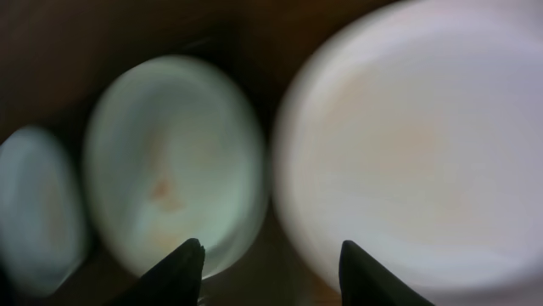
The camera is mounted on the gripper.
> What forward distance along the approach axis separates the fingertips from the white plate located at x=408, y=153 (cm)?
Roughly 8.6 cm
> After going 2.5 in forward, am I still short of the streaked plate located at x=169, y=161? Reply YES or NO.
YES
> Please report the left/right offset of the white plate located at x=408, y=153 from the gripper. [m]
Right 0.088 m
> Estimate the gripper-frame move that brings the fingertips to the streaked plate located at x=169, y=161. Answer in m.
Left 0.092 m, down 0.041 m, forward 0.151 m
